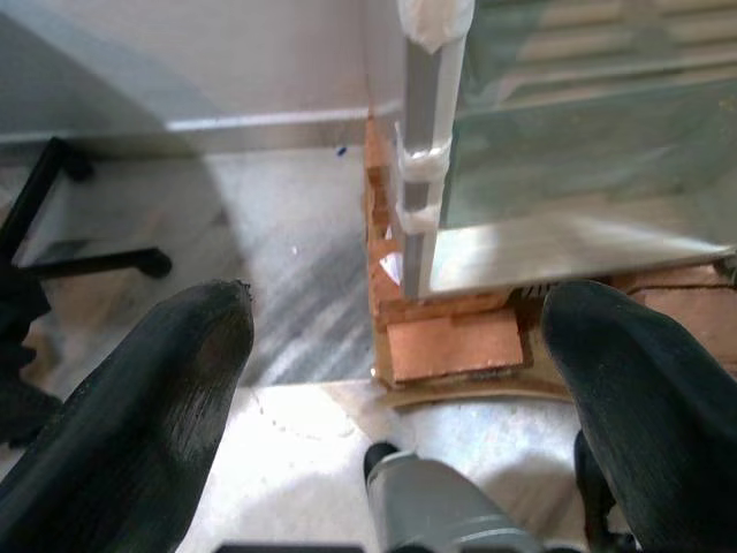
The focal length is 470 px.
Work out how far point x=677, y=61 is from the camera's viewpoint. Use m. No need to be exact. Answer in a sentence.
Point x=677, y=61 is at a depth of 0.37 m.
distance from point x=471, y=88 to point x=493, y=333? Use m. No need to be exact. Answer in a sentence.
From point x=471, y=88 to point x=493, y=333 it is 0.42 m.
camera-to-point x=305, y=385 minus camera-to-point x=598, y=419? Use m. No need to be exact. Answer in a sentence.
Depth-wise, point x=305, y=385 exceeds point x=598, y=419 by 0.67 m.
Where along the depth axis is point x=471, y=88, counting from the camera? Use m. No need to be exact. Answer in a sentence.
Point x=471, y=88 has a depth from the camera of 0.38 m.
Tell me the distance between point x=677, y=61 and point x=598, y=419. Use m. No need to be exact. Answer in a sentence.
The segment joining point x=677, y=61 and point x=598, y=419 has a length of 0.40 m.
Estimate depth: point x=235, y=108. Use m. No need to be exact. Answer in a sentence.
The distance between the lens and point x=235, y=108 is 0.82 m.
